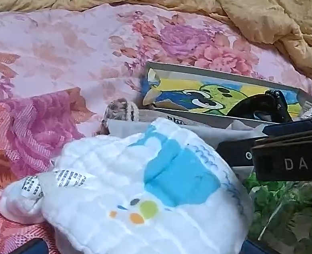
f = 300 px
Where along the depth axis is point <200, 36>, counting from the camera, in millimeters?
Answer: 702 millimeters
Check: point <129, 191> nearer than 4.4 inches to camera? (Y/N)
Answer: N
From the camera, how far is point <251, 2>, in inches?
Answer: 29.8 inches
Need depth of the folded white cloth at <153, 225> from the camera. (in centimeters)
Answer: 14.1 centimeters
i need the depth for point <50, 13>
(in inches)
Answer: 23.3 inches
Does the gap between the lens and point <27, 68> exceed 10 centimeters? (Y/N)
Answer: Y
